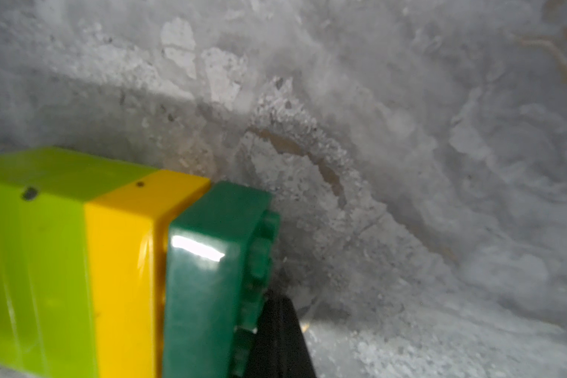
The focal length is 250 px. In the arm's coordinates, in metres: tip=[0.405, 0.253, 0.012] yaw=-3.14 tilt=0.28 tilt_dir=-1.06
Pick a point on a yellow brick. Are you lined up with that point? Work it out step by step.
Yellow brick: at (128, 217)
Going straight down, the gripper lands at: (283, 309)
Error right in the picture ~ -0.035 m
Error up in the picture ~ 0.046 m
Picture right, in the arm's axes = (cos(yaw), sin(yaw)) = (cos(-3.14), sin(-3.14)) = (-1.000, -0.002)
Picture up, in the arm's axes = (-sin(yaw), cos(yaw)) = (0.002, -1.000)
Move = error right * picture right + error up * picture up = -0.035 * (-1.000, -0.002) + 0.046 * (0.002, -1.000) = (0.035, -0.046) m
Goal = tip + move = (0.405, 0.253) + (0.035, -0.046) = (0.440, 0.207) m
Length of the move = sqrt(0.035**2 + (-0.046)**2) = 0.058 m
Lined up (within 0.02 m)? 0.058 >= 0.02, so no
